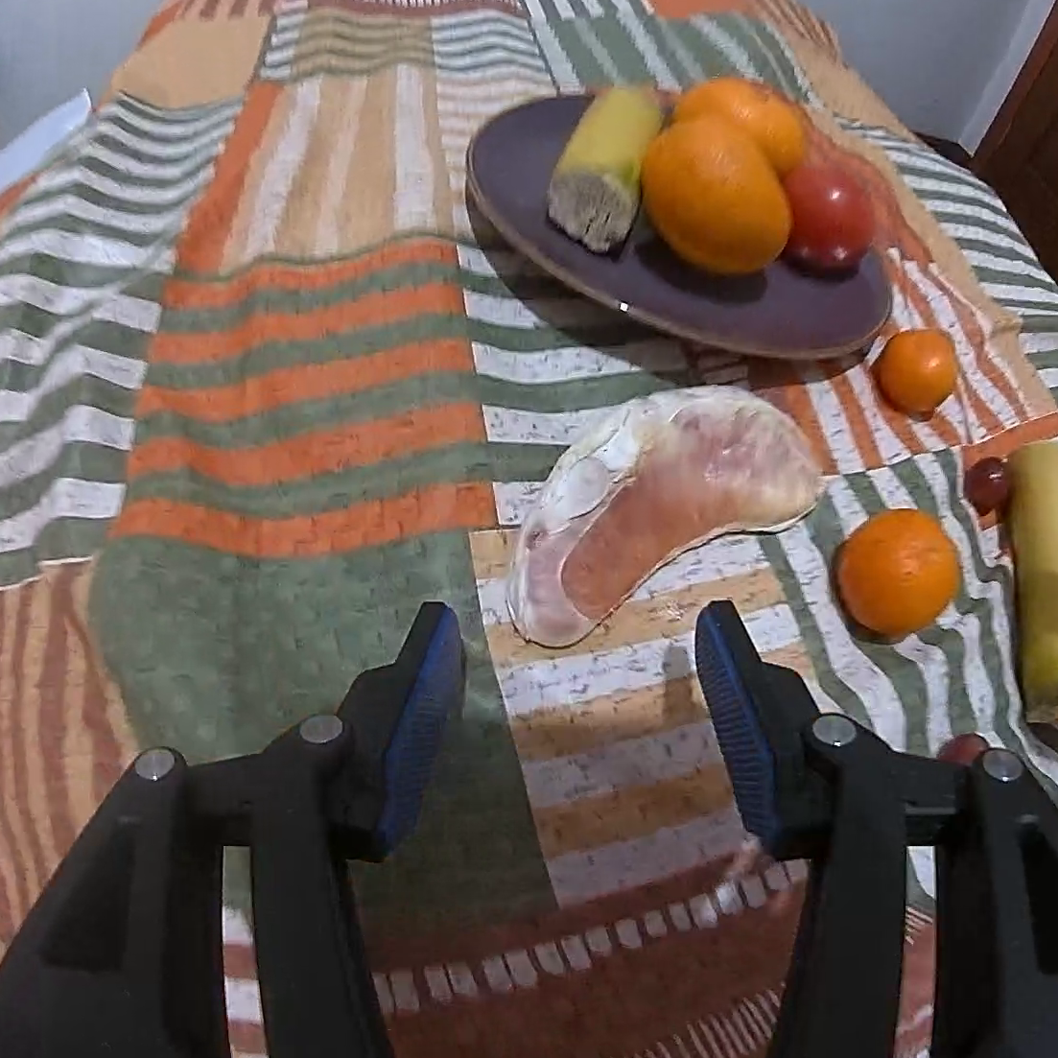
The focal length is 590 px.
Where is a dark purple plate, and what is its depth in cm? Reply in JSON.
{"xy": [734, 310], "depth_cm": 21.3}
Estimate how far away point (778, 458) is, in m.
0.169
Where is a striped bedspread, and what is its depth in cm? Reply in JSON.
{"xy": [245, 329], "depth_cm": 17.4}
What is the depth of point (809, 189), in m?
0.217
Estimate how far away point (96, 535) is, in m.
0.123
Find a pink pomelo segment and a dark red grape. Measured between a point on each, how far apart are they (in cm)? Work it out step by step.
Pink pomelo segment: pixel (657, 511), depth ~ 15.4 cm
Dark red grape: pixel (988, 482), depth ~ 19.1 cm
Difference across the image ~ 13.8 cm
Depth difference = 19.1 - 15.4 = 3.7 cm
Distance = sqrt(difference across the image**2 + depth difference**2) = sqrt(13.8**2 + 3.7**2) = 14.3 cm
